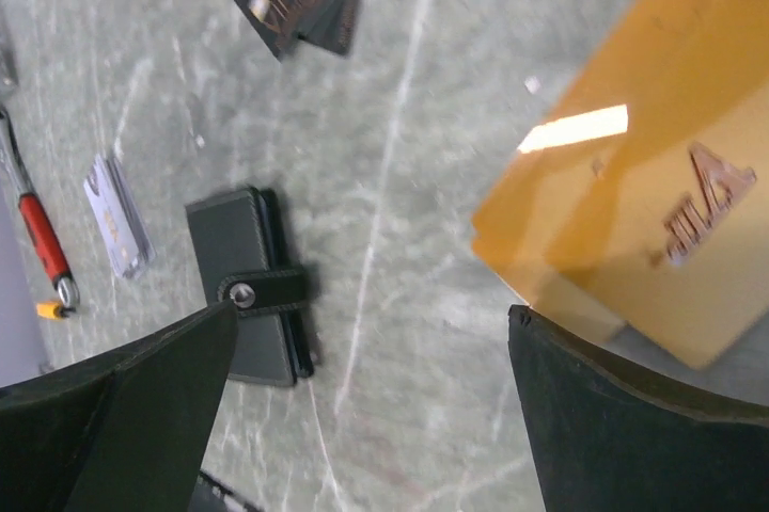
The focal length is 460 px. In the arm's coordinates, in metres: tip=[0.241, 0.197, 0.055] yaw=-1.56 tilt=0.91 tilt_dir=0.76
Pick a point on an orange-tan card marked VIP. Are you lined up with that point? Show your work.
Orange-tan card marked VIP: at (694, 235)
Spot straight below the gripper: (447, 280)
Gap right in the picture ≈ 0.078 m
Gap up in the picture ≈ 0.029 m
Picture right, in the arm's axes = (cos(yaw), sin(yaw)) = (cos(-1.56), sin(-1.56)) = (0.011, -1.000)
Picture up, in the arm's axes = (-sin(yaw), cos(yaw)) = (1.000, 0.011)
Move = gap right × picture right + gap up × picture up = 0.078 × (0.011, -1.000) + 0.029 × (1.000, 0.011) = (0.030, -0.078) m
New position = tip + move = (0.241, 0.197) + (0.030, -0.078) = (0.271, 0.119) m
Length of the move = √(0.030² + (-0.078)²) = 0.084 m
Lined up (within 0.02 m)? 0.084 ≥ 0.02, so no
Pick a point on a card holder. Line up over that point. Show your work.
Card holder: at (251, 276)
Spot straight below the gripper: (447, 280)
Gap right in the picture ≈ -0.088 m
Gap up in the picture ≈ -0.009 m
Picture right, in the arm's axes = (cos(yaw), sin(yaw)) = (cos(-1.56), sin(-1.56)) = (0.011, -1.000)
Picture up, in the arm's axes = (-sin(yaw), cos(yaw)) = (1.000, 0.011)
Move = gap right × picture right + gap up × picture up = -0.088 × (0.011, -1.000) + (-0.009) × (1.000, 0.011) = (-0.010, 0.088) m
New position = tip + move = (0.241, 0.197) + (-0.010, 0.088) = (0.231, 0.285) m
Length of the move = √((-0.010)² + 0.088²) = 0.089 m
Lined up before moving (within 0.02 m)? 0.089 ≥ 0.02, so no
